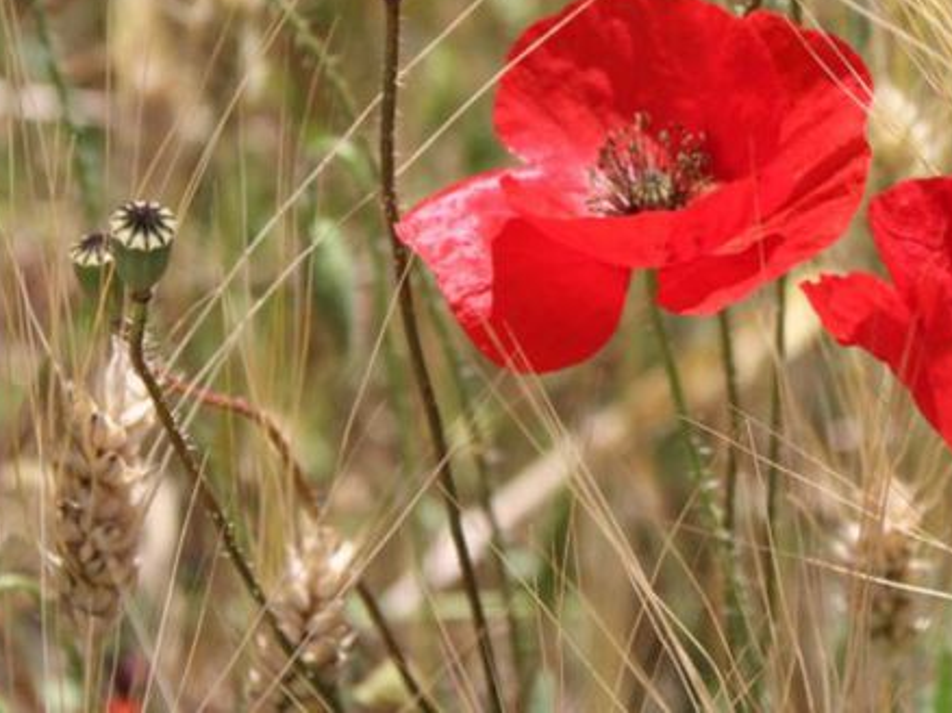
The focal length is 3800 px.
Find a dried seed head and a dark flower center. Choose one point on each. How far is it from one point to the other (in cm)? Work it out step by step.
Dried seed head: at (103, 492), depth ≈ 59.8 cm
Dark flower center: at (648, 168), depth ≈ 62.5 cm
Difference in the image plane ≈ 10.0 cm
Depth difference = 62.5 - 59.8 = 2.7 cm
Straight-line distance = √(difference in the image plane² + depth difference²) = √(10.0² + 2.7²) = 10.4 cm
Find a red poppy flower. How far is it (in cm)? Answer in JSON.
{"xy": [646, 170], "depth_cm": 62.4}
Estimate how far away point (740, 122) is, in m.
0.609
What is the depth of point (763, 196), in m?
0.588
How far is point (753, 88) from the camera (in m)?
0.605
